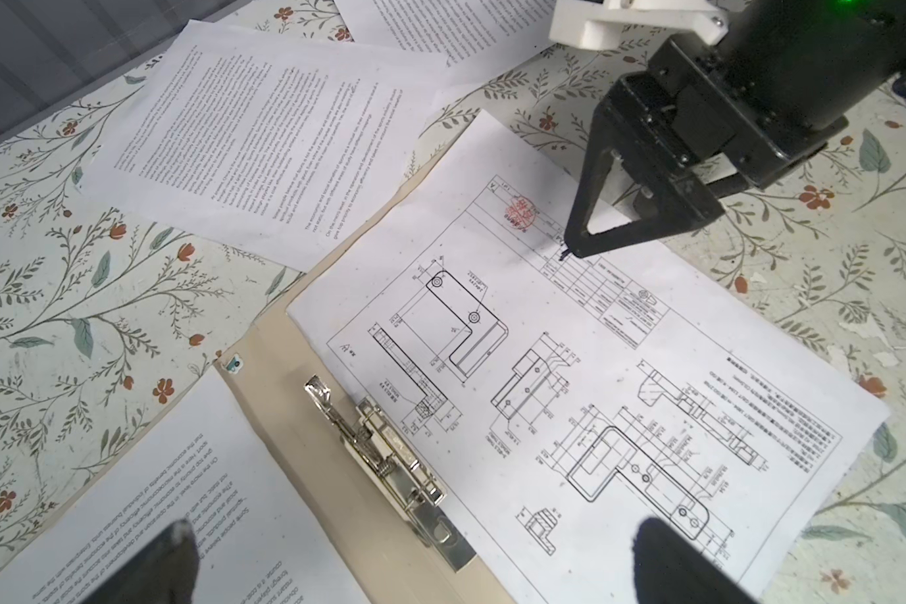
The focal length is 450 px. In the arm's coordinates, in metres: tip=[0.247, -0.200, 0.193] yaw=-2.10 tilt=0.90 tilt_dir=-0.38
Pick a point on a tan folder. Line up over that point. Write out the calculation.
Tan folder: pixel (294, 437)
Spot straight below the gripper: (465, 522)
Gap right in the image: about -0.108 m
Gap up in the image: about 0.047 m
Image right, in the arm's axes = (cos(yaw), sin(yaw)) = (cos(-2.10), sin(-2.10)) = (-0.505, -0.863)
Image up, in the arm's axes = (-sin(yaw), cos(yaw)) = (0.863, -0.505)
Move = gap right * image right + gap up * image up = -0.108 * (-0.505, -0.863) + 0.047 * (0.863, -0.505) = (0.095, 0.069) m
Target = tip + move = (0.247, -0.200) + (0.095, 0.069) = (0.342, -0.131) m
Length of the move = sqrt(0.095^2 + 0.069^2) = 0.117 m
Lined up before the move (within 0.02 m)? 0.117 >= 0.02, so no
